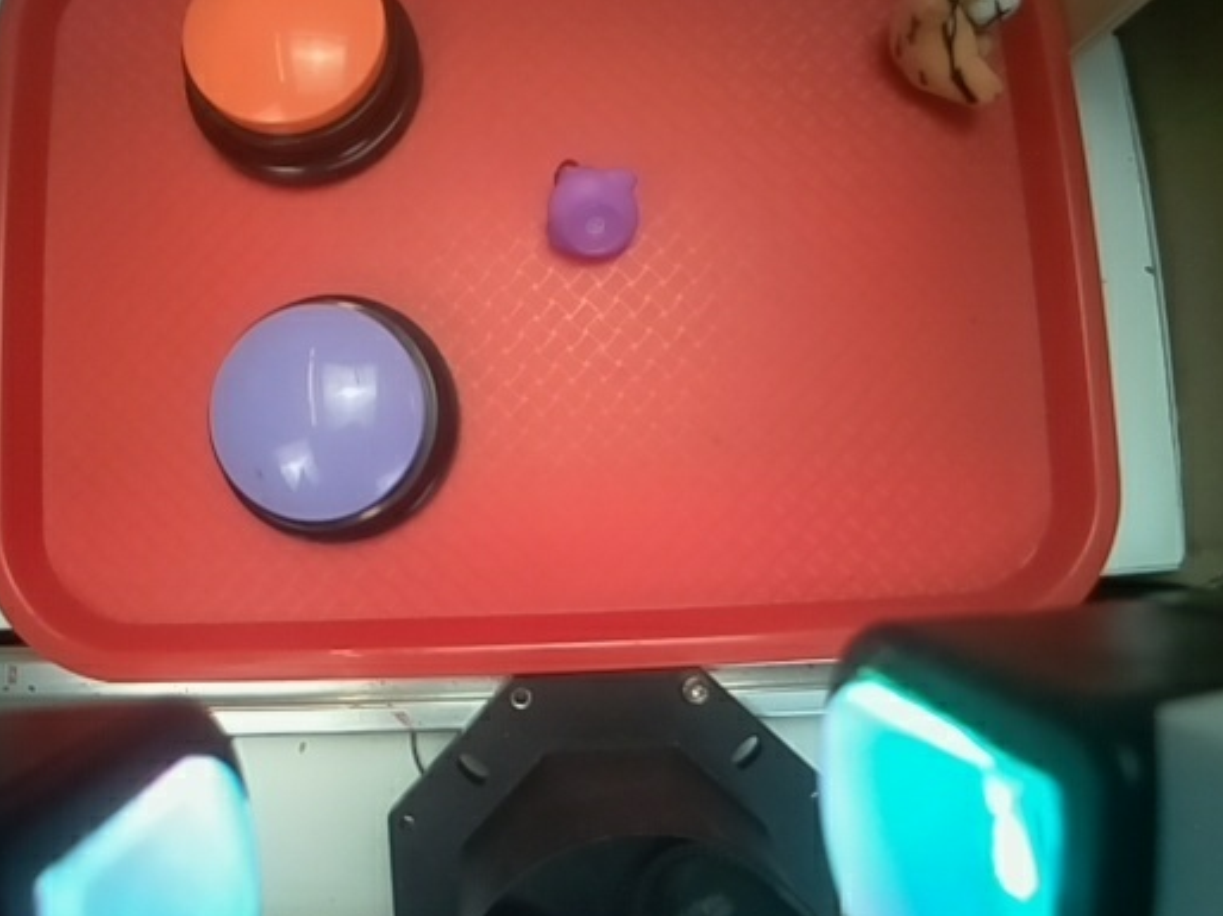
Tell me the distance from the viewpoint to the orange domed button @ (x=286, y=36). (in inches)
Its depth is about 10.1 inches.

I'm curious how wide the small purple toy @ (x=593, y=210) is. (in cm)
My estimate is 3.1 centimetres.

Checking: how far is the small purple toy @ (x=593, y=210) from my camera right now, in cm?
Around 26.5 centimetres.

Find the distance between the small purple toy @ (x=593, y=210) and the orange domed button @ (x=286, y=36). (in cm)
That's roughly 11.8 centimetres.

